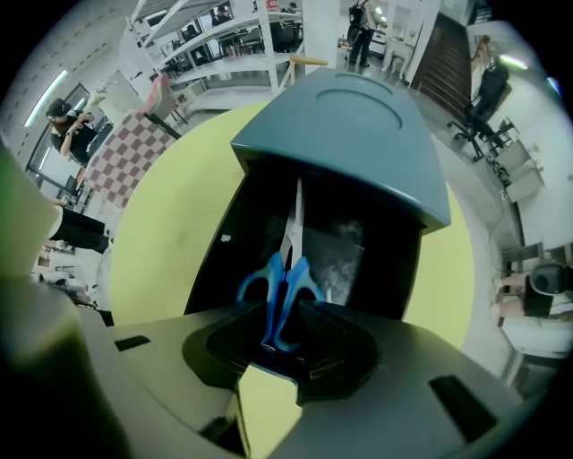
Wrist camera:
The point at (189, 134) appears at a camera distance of 0.169m.
